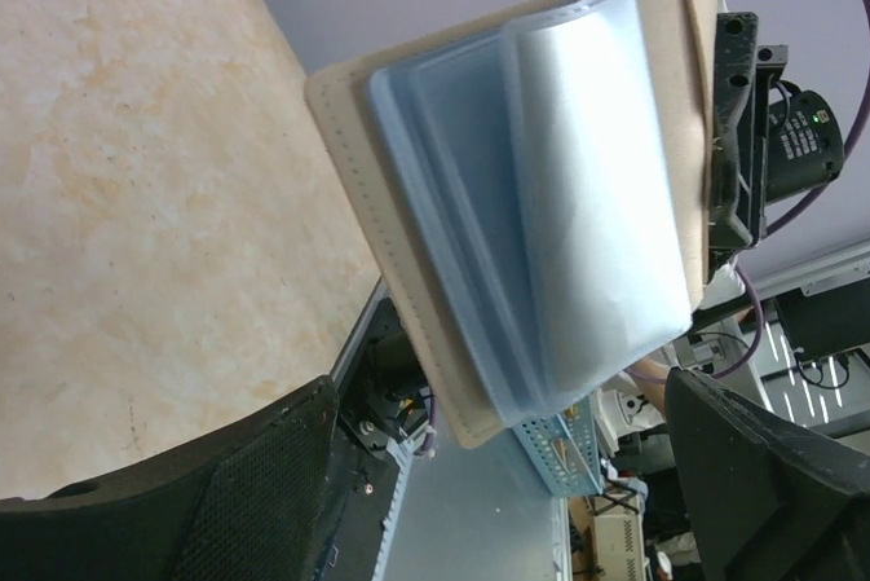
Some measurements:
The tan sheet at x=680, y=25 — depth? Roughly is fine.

15 centimeters

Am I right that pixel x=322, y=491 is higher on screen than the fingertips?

no

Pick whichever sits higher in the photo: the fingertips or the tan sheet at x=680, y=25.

the tan sheet at x=680, y=25

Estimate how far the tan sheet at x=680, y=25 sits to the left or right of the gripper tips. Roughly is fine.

right by 5 centimeters

